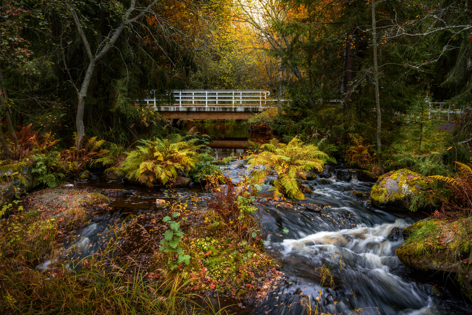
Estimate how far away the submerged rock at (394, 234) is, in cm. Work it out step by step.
Edge pixels: (394, 227), (394, 241)
True size ≈ 27.5 cm
Size in pixels = 241 − 227 = 14 px
Focal length ≈ 270 px
Depth = focal length × true size / size in pixels = 270 × 27.5 / 14 = 530.4 cm
